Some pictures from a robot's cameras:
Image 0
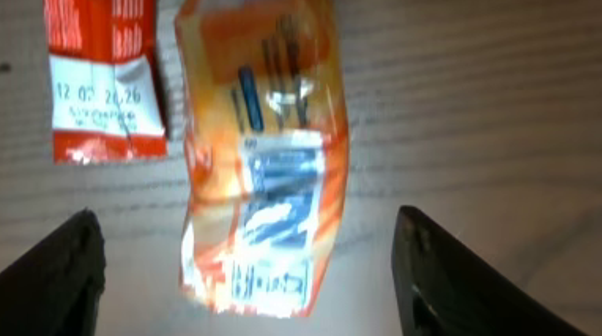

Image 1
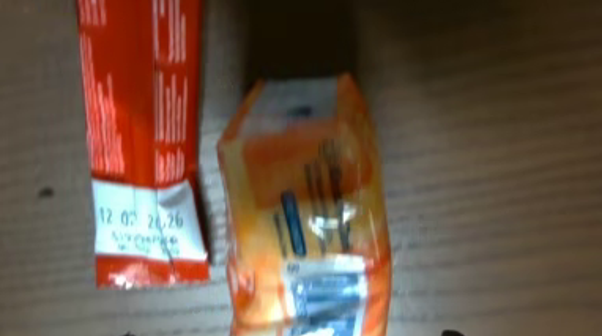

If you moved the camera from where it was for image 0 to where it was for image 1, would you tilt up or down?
up

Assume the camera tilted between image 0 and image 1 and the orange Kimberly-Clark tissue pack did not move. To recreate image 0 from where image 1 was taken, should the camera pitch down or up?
down

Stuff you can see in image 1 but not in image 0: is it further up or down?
up

